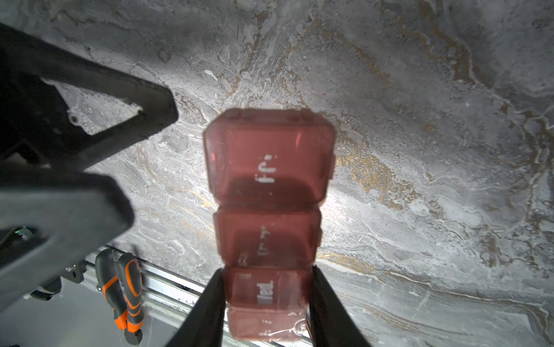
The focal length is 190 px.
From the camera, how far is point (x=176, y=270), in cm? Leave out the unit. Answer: 26.3
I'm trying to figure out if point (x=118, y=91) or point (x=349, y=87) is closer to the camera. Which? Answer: point (x=118, y=91)
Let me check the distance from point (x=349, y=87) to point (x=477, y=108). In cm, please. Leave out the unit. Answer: 9.2
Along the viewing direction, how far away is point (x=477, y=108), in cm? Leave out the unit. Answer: 14.3
